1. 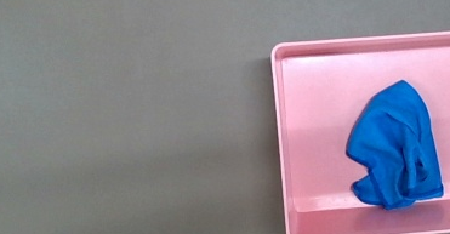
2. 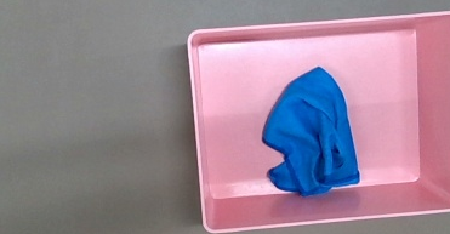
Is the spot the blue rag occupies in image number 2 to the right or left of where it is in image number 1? left
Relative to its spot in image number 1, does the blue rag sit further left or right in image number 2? left
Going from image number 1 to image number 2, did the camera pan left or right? right
